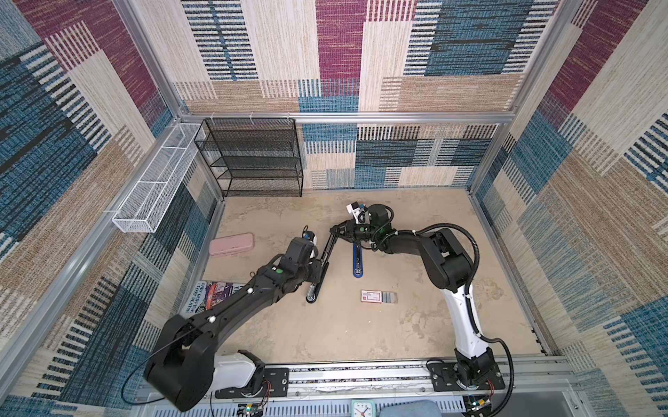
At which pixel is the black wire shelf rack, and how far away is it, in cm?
(250, 157), 113.5 cm
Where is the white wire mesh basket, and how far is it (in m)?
(148, 202), 0.732 m
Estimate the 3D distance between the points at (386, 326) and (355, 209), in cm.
41.6
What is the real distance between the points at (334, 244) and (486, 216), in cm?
72.9
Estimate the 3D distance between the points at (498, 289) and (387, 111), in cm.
75.8
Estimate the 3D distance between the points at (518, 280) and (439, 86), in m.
0.77
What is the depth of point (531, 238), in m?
0.92
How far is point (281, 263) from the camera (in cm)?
66.6
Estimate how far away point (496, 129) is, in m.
1.06
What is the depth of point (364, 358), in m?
0.79
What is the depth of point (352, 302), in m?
0.90
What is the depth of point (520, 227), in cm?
97.6
